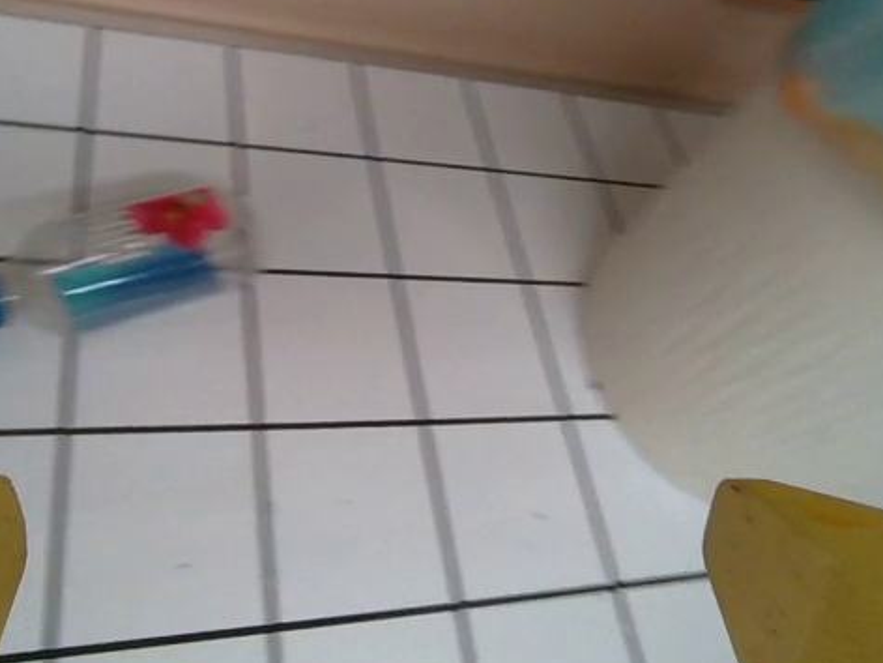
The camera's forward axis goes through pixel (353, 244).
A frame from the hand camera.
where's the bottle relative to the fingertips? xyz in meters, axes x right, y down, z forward (-0.142, -0.017, 0.325)
